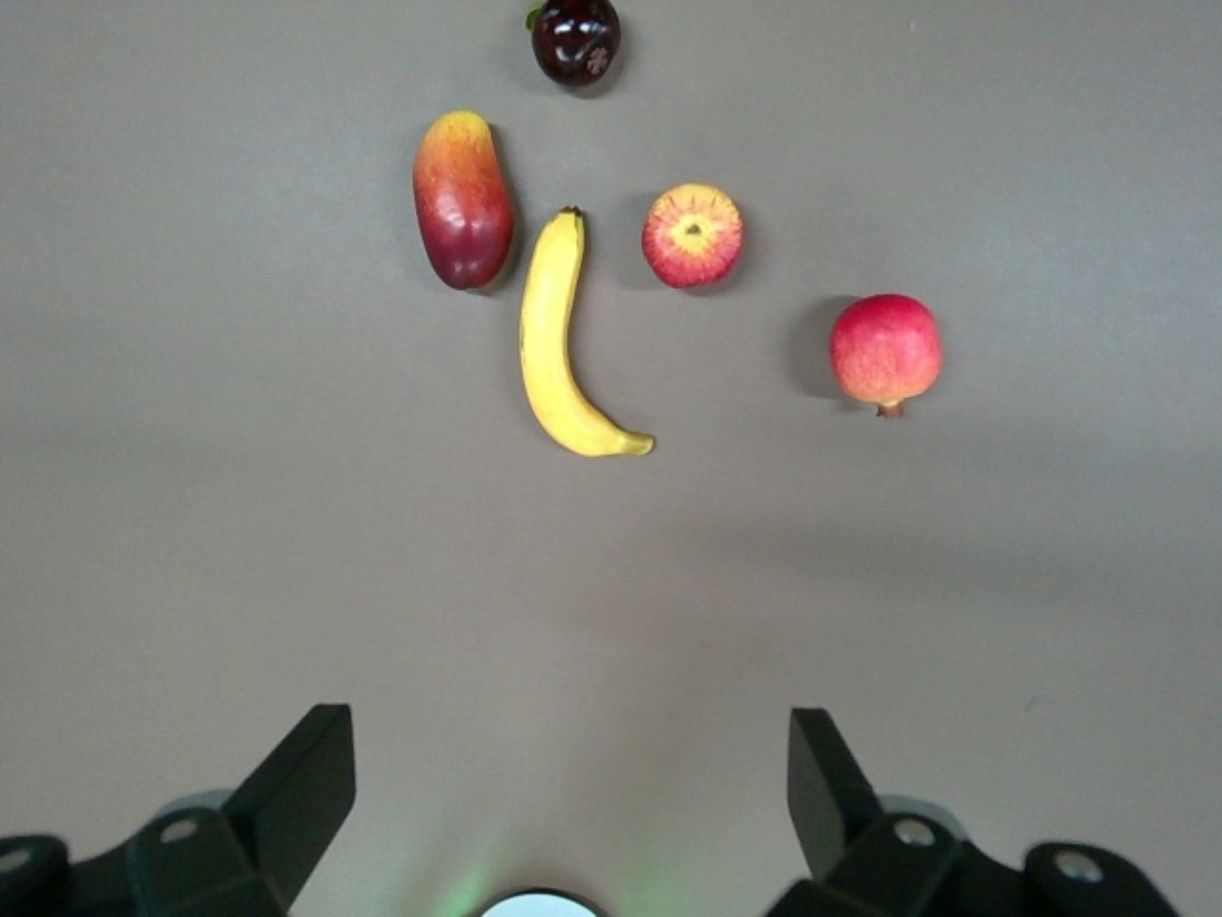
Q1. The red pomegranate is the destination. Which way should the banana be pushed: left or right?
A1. Right.

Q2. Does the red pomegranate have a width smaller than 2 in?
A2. No.

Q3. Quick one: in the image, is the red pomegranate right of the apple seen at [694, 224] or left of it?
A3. Right.

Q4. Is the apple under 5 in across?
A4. Yes.

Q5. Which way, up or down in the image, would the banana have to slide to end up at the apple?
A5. Up.

